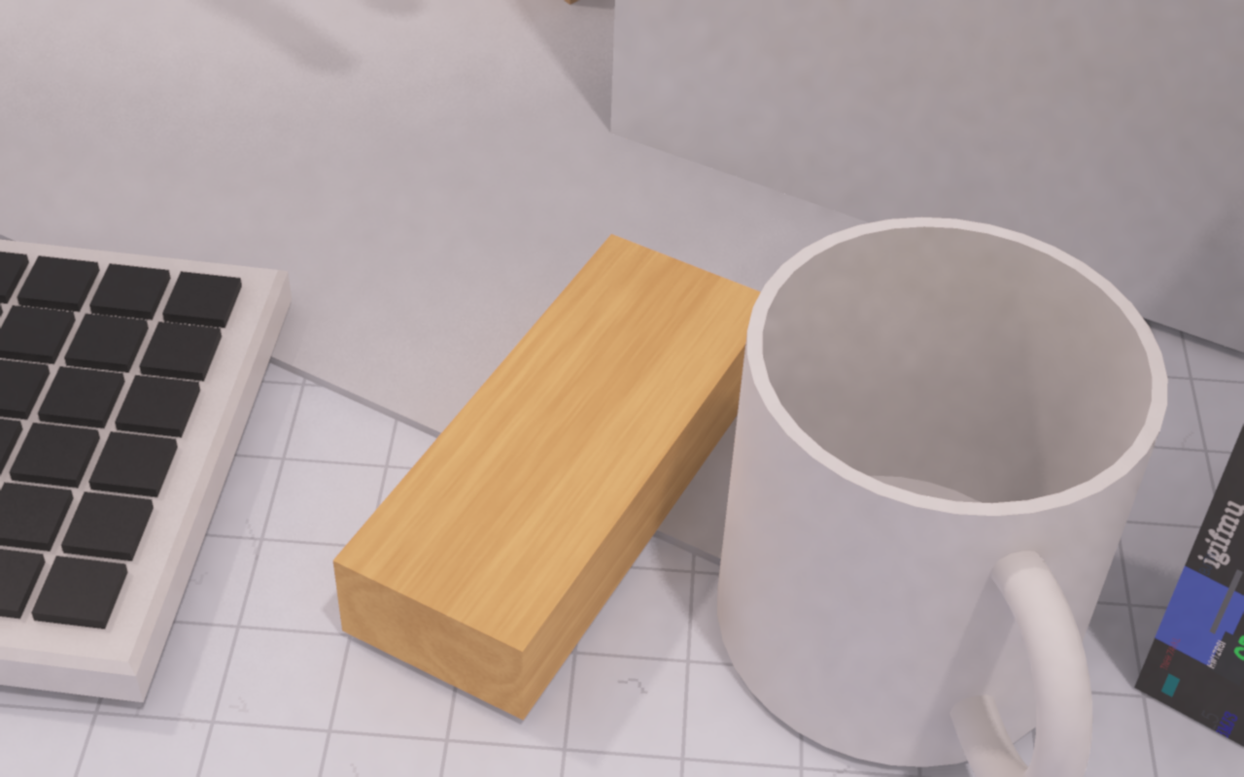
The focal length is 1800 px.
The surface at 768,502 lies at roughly 14.2 inches from the camera.
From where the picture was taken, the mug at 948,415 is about 16.8 inches away.
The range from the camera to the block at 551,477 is 16.2 inches.
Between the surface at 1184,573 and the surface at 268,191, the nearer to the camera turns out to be the surface at 1184,573.
